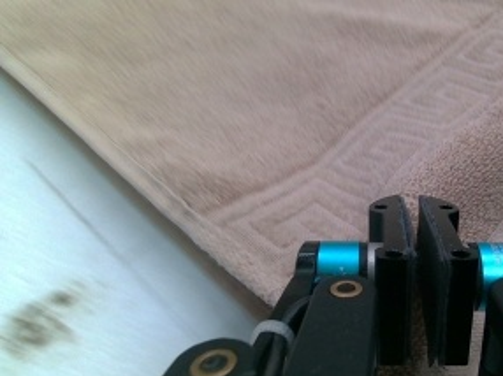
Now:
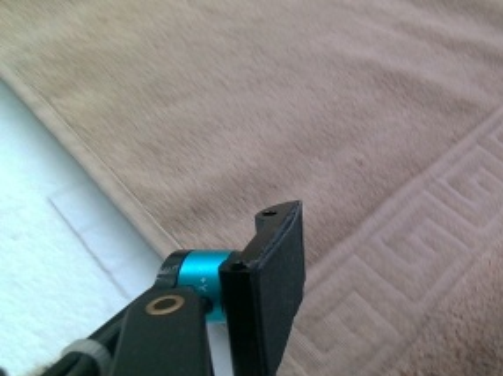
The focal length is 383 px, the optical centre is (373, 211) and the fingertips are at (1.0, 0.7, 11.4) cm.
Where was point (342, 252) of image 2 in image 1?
[304, 175]
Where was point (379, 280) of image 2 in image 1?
[340, 193]
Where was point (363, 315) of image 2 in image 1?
[324, 219]
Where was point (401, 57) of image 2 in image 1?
[365, 5]
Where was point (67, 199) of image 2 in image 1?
[44, 157]
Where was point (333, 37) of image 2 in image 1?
out of view
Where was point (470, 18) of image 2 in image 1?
out of view
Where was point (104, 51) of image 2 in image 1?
[71, 18]
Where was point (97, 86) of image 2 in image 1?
[66, 48]
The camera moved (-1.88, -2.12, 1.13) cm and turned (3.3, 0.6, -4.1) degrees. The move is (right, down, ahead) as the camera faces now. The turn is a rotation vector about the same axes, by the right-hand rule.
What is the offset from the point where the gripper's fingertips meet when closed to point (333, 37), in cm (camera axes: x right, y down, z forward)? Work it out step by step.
In image 1: out of view, so can't triangulate
Depth ~ 26.6 cm
Right of the camera = (x - centre x) * depth / focal length = (333 - 373) * 26.6 / 383 = -2.8 cm
Down from the camera = (y - centre y) * depth / focal length = (37 - 211) * 26.6 / 383 = -12.1 cm
Offset = (right, down, depth) - fingertips = (-2.8, -12.1, 26.6) - (1.0, 0.7, 11.4) = (-3.8, -12.8, 15.2) cm
Is that point where the fingertips would close? no
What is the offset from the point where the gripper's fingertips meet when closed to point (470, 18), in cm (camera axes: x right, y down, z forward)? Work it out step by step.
In image 1: out of view, so can't triangulate
Depth ~ 30.1 cm
Right of the camera ~ 7.7 cm
Down from the camera ~ -15.3 cm
Offset = (right, down, depth) - fingertips = (7.7, -15.3, 30.1) - (1.0, 0.7, 11.4) = (6.7, -16.0, 18.7) cm
Is that point where the fingertips would close? no
